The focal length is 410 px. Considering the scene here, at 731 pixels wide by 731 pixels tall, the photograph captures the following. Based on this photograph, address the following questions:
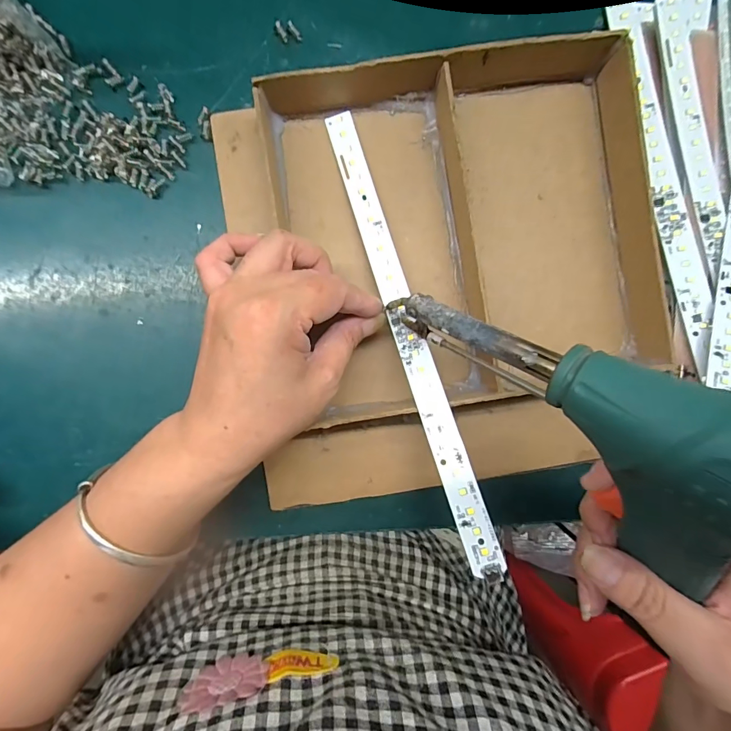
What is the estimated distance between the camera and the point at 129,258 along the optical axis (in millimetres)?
264

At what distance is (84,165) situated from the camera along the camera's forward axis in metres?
0.260

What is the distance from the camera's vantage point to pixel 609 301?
271mm

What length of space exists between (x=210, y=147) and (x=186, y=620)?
0.319m

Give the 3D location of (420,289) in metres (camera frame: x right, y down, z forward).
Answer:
(0.036, -0.049, 0.267)

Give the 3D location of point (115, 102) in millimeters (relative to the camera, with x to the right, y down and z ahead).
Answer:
(-160, -169, 262)

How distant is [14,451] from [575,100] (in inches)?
16.60

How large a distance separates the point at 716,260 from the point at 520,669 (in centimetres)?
26.1

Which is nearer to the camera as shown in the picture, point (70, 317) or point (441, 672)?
point (441, 672)

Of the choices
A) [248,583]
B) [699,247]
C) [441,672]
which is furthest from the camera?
[248,583]

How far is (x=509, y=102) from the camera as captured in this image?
0.267 meters

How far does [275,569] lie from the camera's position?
0.291 meters

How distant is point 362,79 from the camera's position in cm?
24.4

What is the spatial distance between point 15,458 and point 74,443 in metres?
0.036

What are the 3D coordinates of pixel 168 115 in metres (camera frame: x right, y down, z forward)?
(-0.127, -0.161, 0.263)

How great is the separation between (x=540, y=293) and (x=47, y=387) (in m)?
0.324

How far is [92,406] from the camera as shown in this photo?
0.262 meters

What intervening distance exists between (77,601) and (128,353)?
14.0cm

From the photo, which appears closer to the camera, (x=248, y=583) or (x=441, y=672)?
(x=441, y=672)

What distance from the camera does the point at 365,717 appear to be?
0.171 meters

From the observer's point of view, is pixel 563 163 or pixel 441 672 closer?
pixel 441 672

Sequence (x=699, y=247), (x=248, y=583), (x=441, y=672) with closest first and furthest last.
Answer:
(x=441, y=672), (x=699, y=247), (x=248, y=583)

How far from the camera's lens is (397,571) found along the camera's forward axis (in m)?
0.309
